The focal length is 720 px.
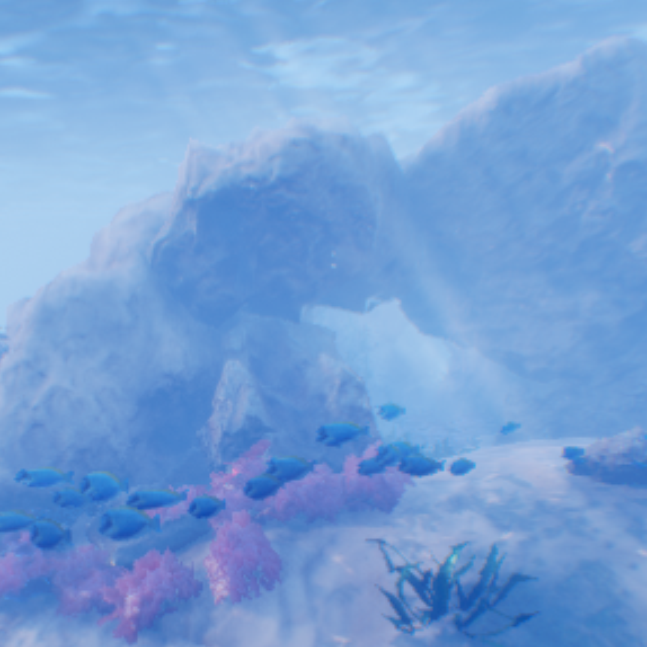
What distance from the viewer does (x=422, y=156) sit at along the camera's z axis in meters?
18.8

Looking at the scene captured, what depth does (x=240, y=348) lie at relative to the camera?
15.7 m

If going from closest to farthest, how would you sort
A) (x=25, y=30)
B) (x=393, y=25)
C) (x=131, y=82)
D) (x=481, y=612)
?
(x=481, y=612) < (x=25, y=30) < (x=393, y=25) < (x=131, y=82)

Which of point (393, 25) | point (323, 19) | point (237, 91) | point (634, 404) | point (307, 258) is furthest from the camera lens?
point (237, 91)

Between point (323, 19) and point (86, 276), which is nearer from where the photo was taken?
point (86, 276)

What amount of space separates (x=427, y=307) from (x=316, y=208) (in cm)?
752

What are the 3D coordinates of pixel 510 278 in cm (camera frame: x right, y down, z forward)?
(437, -86, 1933)

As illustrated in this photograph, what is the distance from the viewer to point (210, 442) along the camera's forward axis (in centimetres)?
1376

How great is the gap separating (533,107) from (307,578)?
41.5 feet

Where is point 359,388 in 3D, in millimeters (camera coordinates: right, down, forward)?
(648, 1419, 14972)

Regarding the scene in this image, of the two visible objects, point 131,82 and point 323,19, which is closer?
point 323,19

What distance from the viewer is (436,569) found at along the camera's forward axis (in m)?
8.76

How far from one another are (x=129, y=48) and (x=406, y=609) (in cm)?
1906

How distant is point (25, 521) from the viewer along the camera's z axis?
8850mm

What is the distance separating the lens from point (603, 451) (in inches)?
486

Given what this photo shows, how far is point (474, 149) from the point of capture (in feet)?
61.2

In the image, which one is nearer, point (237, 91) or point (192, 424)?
point (192, 424)

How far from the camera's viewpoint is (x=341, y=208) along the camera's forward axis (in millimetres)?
16572

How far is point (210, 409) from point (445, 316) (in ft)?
31.0

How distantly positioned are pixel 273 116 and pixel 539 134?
19.1m

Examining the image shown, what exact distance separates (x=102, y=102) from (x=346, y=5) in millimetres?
10858

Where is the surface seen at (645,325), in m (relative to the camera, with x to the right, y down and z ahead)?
(7.22, 0.32, 18.59)

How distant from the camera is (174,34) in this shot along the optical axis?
2216 centimetres
